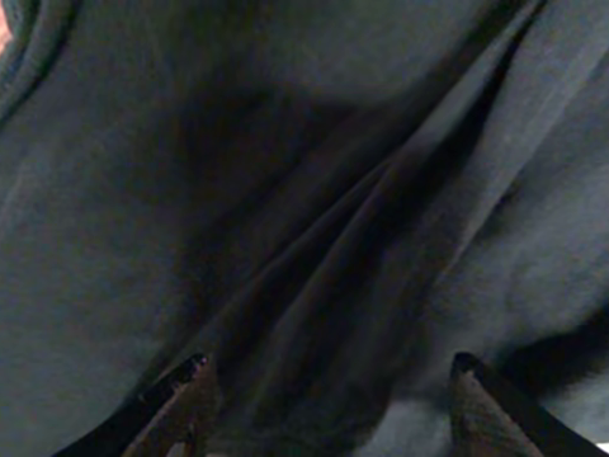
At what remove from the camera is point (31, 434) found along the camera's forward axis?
0.501 feet

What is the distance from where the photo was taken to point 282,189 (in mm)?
128

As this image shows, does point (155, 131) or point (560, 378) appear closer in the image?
point (560, 378)

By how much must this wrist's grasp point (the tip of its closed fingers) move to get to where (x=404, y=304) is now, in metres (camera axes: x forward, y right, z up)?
(0.024, 0.026, 0.012)

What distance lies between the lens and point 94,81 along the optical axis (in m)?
0.141

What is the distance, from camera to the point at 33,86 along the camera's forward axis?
0.475ft

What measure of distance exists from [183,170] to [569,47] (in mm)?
117

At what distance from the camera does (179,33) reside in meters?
0.132

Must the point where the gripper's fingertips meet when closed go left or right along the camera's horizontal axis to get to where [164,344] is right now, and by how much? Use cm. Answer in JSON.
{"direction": "left", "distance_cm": 5.0}

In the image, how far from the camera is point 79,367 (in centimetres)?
14.7

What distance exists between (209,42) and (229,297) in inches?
3.18

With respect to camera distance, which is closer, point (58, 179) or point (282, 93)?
point (282, 93)

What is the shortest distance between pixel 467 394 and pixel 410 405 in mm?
43

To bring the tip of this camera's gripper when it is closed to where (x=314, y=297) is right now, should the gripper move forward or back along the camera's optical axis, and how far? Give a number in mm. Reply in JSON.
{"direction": "forward", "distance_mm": 29}

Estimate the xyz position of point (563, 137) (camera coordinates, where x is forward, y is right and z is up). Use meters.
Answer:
(0.112, 0.073, 0.026)

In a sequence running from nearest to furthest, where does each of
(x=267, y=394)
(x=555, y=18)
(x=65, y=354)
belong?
(x=555, y=18) → (x=267, y=394) → (x=65, y=354)

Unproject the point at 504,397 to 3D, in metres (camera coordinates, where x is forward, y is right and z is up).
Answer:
(0.069, 0.035, -0.029)

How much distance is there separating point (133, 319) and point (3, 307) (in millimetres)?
54

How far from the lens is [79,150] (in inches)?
5.70

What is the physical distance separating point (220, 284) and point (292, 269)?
0.025 m

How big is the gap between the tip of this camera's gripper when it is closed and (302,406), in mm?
37

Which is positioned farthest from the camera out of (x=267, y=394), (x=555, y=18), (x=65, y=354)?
(x=65, y=354)

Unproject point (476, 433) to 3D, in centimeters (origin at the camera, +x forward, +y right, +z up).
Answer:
(7.8, 3.4, -4.0)

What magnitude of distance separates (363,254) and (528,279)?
0.048 meters

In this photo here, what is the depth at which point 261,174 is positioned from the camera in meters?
0.130

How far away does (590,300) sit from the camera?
4.40 inches
